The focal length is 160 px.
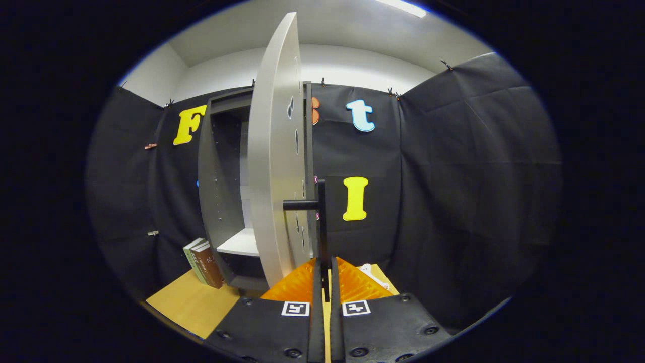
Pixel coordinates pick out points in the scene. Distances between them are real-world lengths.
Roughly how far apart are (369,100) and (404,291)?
175.3 centimetres

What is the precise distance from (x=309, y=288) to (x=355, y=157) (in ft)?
3.40

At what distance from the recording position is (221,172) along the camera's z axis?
57.0 cm

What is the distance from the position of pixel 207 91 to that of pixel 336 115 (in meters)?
1.04

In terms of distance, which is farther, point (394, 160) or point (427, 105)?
point (394, 160)

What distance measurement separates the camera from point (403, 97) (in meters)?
1.05

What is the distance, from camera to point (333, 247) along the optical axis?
1.06 metres

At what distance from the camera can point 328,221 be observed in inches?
41.15

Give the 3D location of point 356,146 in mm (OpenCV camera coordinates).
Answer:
(196, -314, 1058)

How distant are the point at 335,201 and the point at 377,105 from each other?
901 mm

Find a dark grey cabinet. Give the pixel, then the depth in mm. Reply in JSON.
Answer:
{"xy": [214, 202], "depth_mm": 505}

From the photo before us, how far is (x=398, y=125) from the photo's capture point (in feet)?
3.69

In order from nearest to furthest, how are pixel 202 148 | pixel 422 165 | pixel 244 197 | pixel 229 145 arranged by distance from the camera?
pixel 202 148 → pixel 229 145 → pixel 244 197 → pixel 422 165

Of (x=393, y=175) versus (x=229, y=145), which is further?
(x=393, y=175)

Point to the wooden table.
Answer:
(188, 305)

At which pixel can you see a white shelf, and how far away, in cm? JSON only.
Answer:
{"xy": [242, 243], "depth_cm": 55.5}

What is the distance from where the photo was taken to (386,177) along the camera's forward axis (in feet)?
3.65

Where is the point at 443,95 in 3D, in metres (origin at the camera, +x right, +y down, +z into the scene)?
(0.702, -0.639, 0.640)

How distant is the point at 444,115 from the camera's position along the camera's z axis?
0.69 m

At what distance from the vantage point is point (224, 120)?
54.5cm
